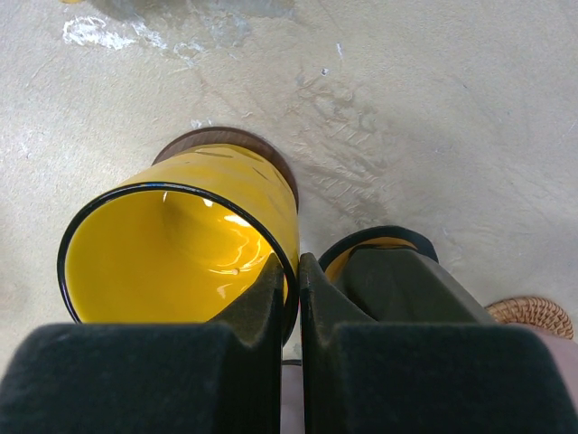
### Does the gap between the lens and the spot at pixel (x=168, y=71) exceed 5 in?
Yep.

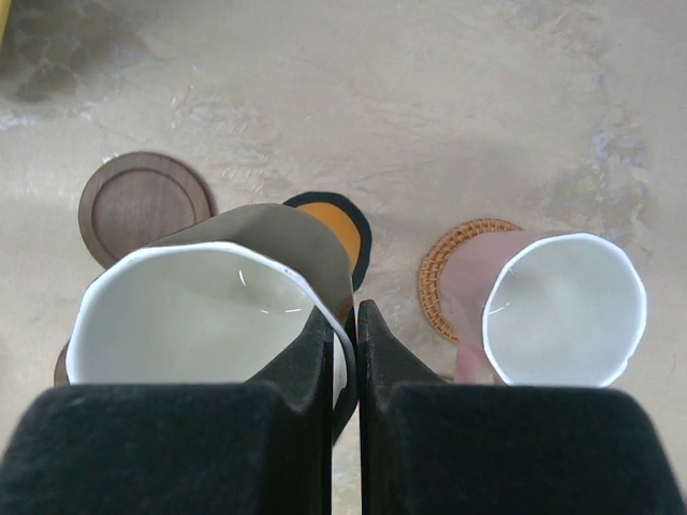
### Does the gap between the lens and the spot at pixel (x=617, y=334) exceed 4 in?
Yep.

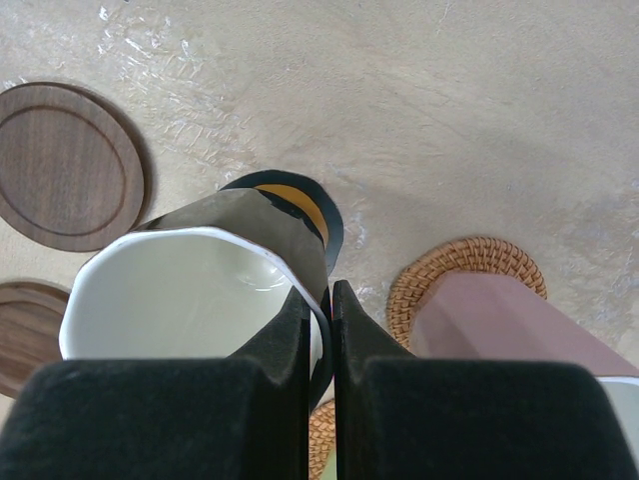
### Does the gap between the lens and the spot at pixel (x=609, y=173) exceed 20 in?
Nope.

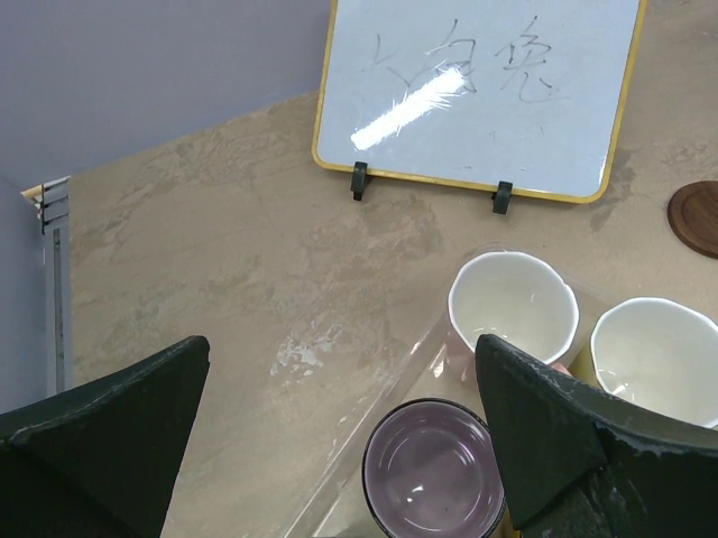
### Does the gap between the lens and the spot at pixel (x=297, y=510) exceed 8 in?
Yep.

